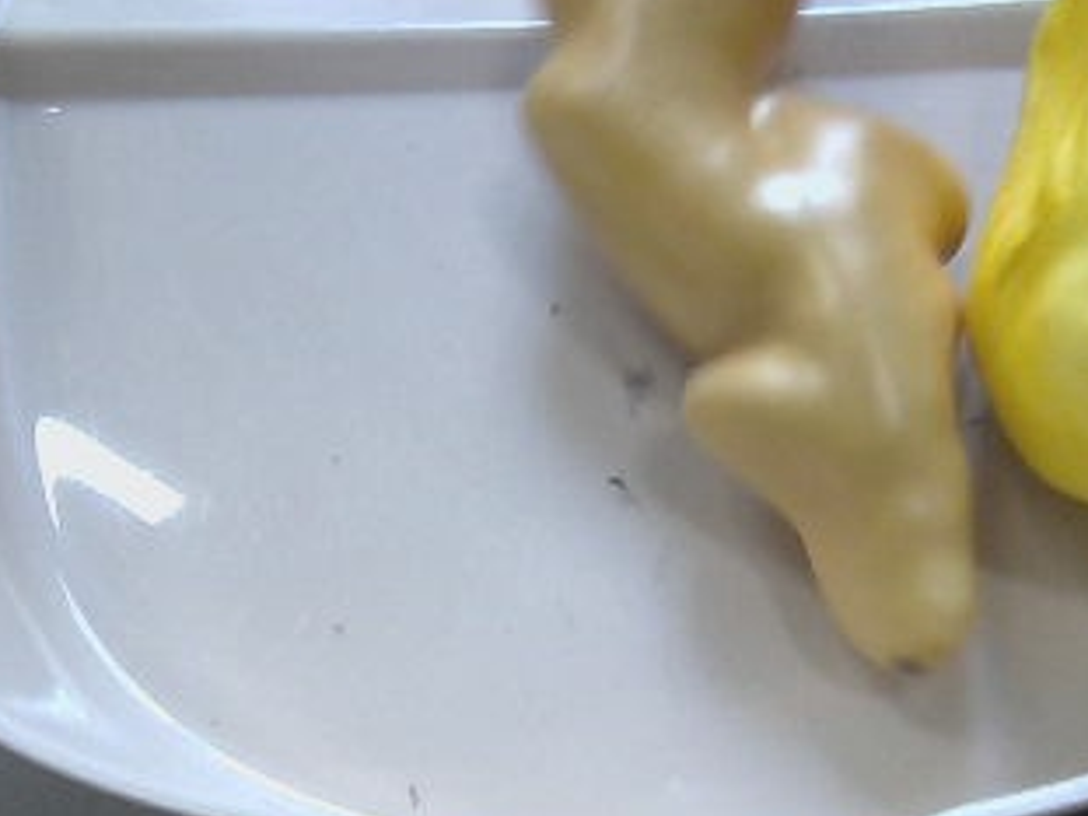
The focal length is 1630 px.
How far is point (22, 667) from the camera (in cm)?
20.1
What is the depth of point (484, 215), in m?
0.241
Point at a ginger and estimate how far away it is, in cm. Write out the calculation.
Location: (771, 222)
Endpoints: (644, 305), (939, 160)
Apparent size = sqrt((939 - 644)^2 + (305 - 160)^2) = 329 px
Actual size: about 4.4 cm
Depth = focal length * actual size / apparent size = 1630 * 4.4 / 329 = 21.8 cm
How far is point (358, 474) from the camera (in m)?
0.230
